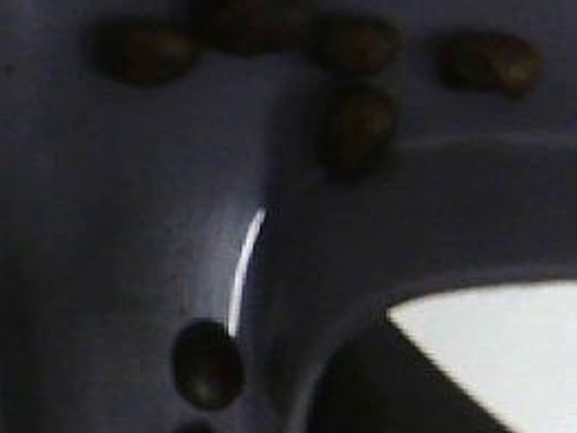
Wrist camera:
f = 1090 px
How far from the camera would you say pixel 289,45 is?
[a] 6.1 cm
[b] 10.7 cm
[b]
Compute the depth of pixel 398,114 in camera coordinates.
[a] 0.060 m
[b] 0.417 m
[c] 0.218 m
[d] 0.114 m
[d]
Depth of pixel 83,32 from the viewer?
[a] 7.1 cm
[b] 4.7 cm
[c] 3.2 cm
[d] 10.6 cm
[d]
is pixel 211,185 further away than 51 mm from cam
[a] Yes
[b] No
[a]
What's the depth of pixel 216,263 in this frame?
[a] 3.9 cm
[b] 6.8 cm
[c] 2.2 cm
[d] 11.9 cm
[d]
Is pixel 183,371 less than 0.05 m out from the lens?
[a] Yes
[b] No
[b]
